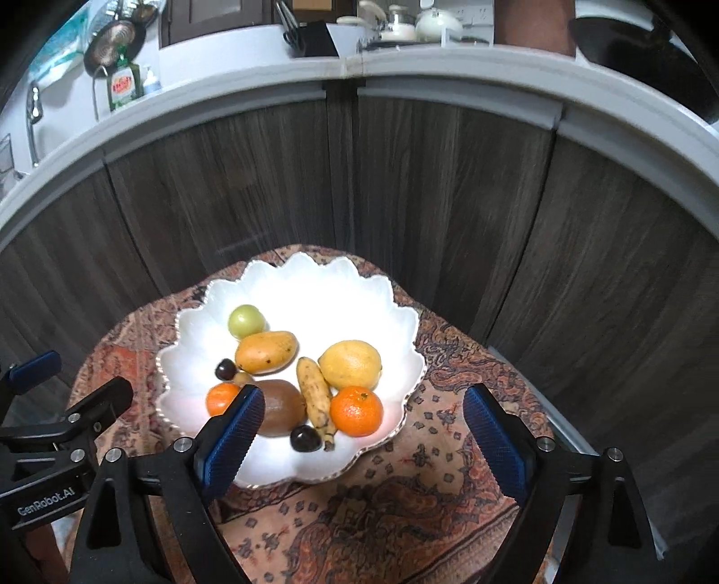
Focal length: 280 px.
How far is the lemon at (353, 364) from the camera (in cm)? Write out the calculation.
Actual span ~ 6.1 cm
Edge pixels: (319, 365), (381, 364)
Span in the image = sqrt((381 - 319)**2 + (365 - 364)**2) = 62 px
Depth = focal length * actual span / span in the image = 280 * 6.1 / 62 = 27.5 cm
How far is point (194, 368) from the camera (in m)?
0.27
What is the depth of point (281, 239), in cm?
53.4
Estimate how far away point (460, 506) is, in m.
0.20
